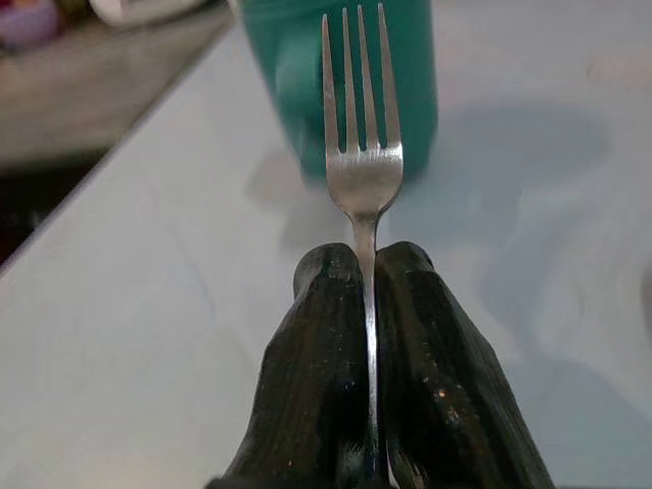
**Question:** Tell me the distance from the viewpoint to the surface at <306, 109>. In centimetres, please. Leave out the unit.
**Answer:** 13.0

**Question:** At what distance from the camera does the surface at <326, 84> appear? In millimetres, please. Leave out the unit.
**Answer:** 125

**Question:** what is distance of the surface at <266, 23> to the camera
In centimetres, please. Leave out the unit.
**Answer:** 13.7

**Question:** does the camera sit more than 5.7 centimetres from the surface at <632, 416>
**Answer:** yes

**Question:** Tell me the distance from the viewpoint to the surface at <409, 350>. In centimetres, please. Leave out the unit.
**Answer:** 6.4

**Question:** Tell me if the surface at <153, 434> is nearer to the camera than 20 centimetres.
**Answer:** yes

